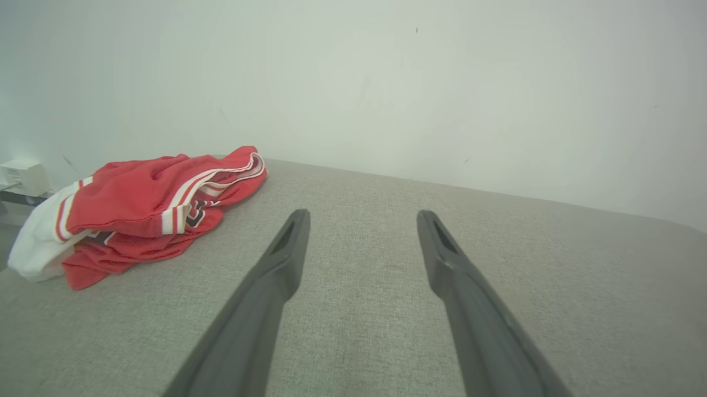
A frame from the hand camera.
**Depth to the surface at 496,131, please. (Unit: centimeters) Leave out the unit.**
59.7

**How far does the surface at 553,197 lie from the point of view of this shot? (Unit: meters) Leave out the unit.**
0.665

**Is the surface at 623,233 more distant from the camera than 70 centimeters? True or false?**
False.

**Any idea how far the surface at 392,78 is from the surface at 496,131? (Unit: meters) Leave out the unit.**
0.268

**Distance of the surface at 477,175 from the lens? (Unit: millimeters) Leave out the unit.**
649

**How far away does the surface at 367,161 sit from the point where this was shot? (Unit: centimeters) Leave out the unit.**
64.7

